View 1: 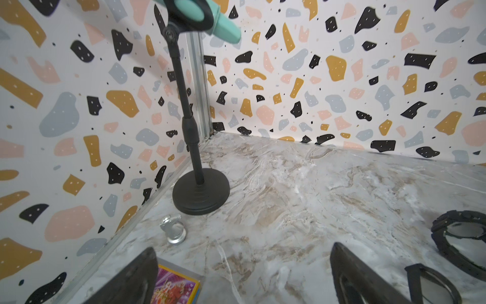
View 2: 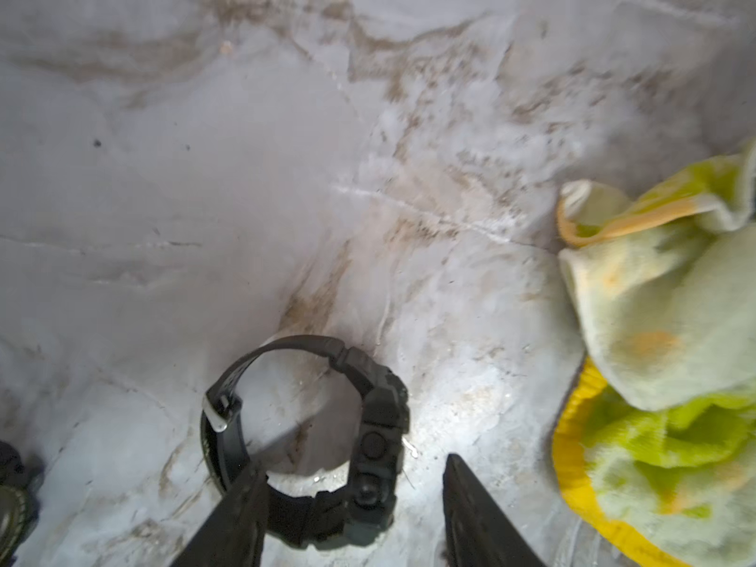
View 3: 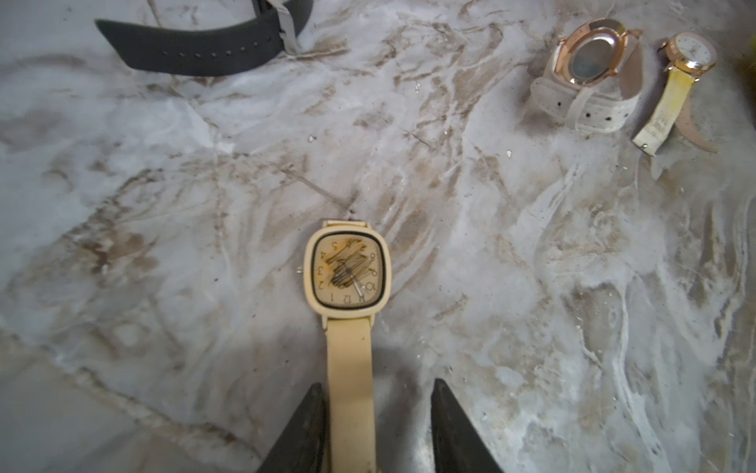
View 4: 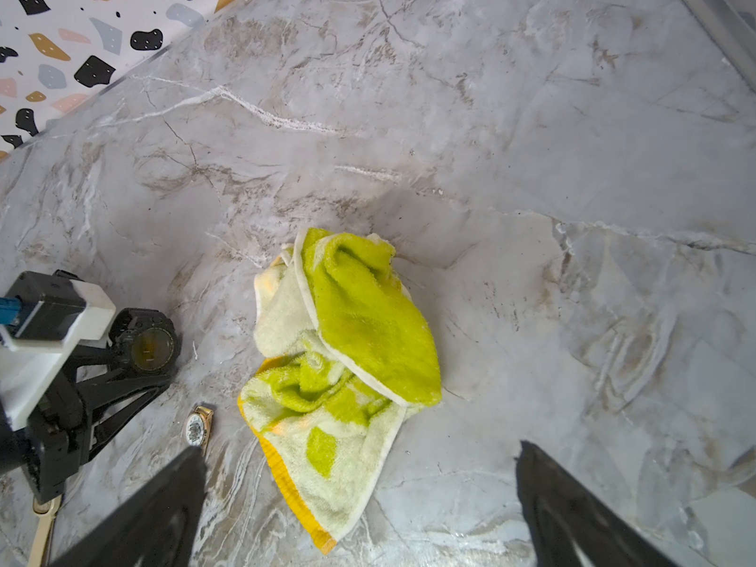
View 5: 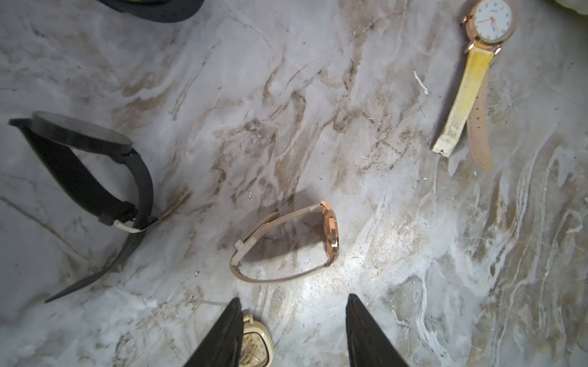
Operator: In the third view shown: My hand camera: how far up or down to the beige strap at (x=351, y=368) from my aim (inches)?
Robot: up by 0.6
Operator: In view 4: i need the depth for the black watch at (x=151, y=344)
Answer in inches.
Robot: 11.8
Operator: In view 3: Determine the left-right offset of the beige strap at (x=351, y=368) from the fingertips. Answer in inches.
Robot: left by 0.3
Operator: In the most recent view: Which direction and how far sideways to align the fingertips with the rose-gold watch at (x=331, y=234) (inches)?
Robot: right by 1.0
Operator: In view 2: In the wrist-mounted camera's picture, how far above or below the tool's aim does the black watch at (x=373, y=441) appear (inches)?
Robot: up by 0.2
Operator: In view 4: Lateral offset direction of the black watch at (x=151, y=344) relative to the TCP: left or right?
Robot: left
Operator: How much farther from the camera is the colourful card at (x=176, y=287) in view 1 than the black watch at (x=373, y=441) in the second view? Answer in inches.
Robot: 4.5
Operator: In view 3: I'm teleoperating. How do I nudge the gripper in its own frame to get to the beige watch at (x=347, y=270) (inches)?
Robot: left by 0.4; up by 1.4; forward by 0.9
